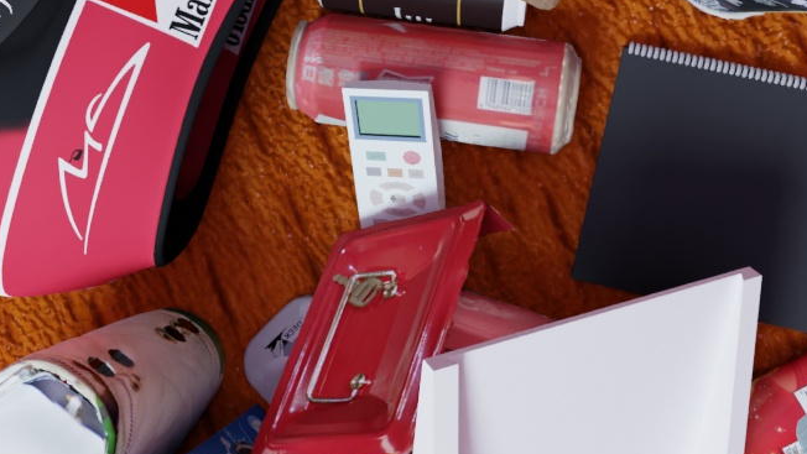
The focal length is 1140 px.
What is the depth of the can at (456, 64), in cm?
67.9
